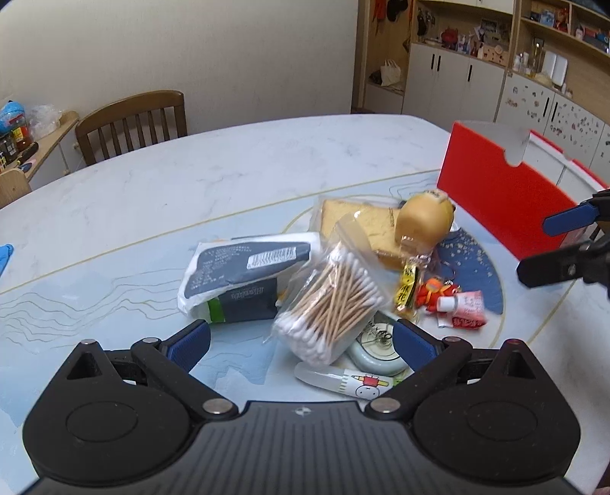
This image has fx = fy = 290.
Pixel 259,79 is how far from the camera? 107.3 cm.
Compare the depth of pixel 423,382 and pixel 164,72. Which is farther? Pixel 164,72.
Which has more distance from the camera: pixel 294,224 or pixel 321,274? Pixel 294,224.
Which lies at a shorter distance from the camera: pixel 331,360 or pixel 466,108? Pixel 331,360.
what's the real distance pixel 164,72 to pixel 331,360 119.2 cm.
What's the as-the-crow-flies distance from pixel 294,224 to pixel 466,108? 227.6 cm.
